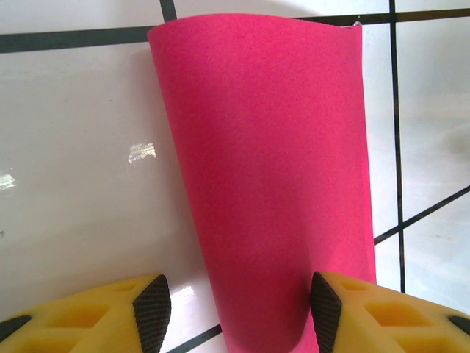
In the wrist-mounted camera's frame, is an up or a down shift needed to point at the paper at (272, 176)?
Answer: up
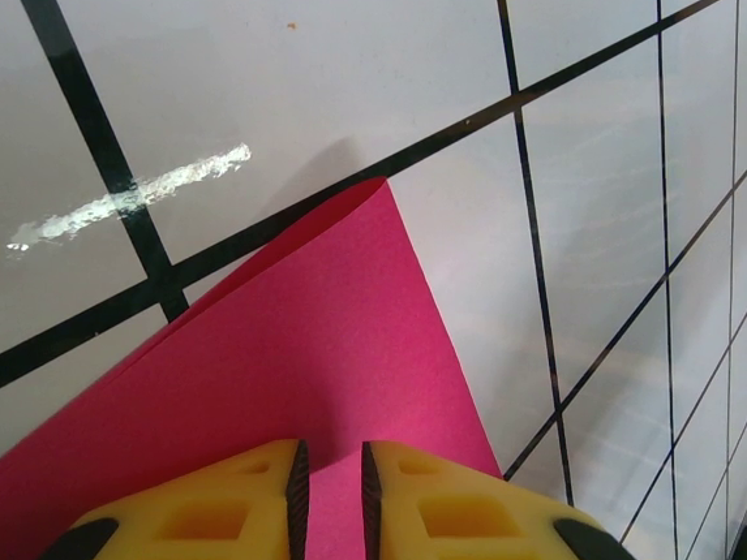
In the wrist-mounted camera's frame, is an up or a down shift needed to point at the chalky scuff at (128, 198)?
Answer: up
